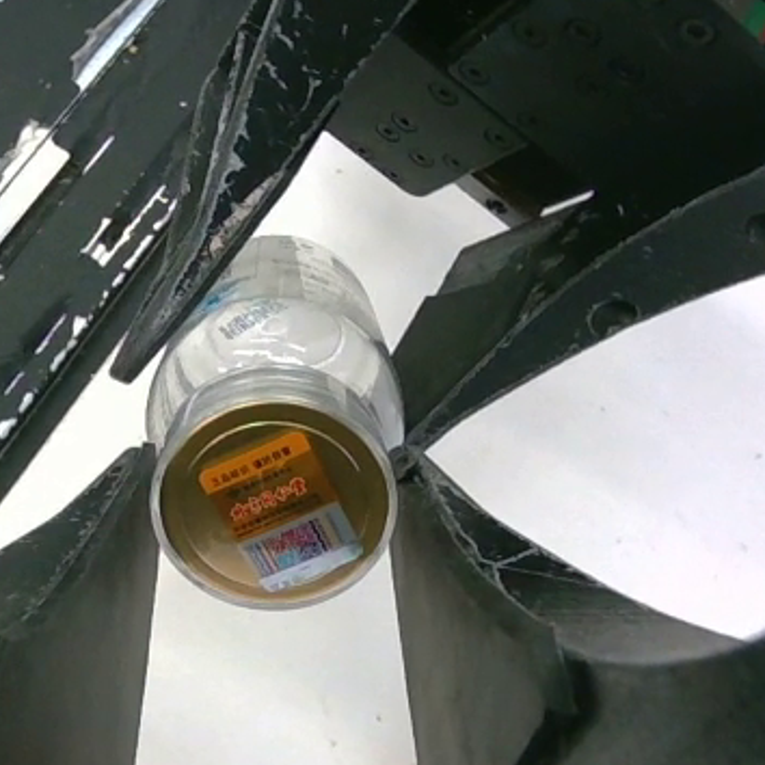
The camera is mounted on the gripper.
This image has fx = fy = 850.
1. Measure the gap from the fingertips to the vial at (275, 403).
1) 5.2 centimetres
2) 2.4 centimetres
2)
